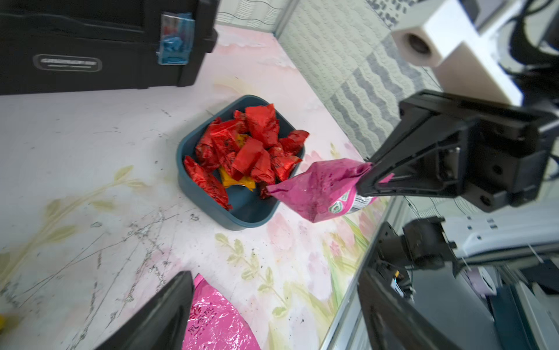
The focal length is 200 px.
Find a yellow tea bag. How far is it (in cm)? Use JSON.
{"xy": [232, 182], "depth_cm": 32.5}
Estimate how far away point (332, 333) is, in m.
0.33
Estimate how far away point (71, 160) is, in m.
0.25
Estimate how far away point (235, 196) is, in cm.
34.8
